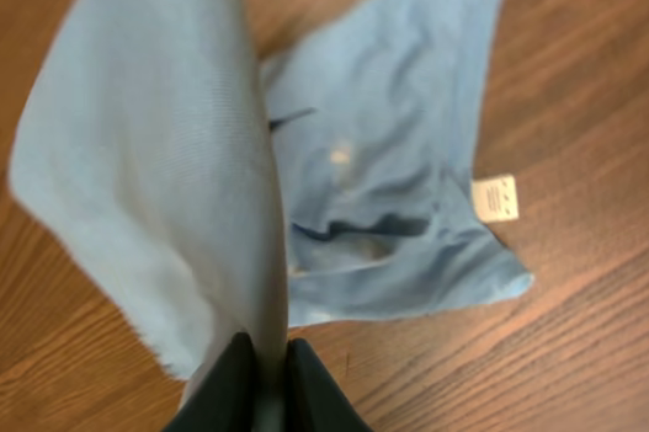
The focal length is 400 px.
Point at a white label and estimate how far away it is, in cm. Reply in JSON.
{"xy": [494, 191], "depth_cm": 23.1}
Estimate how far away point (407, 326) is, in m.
0.267
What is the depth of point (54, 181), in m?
0.284
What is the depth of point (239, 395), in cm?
6.6
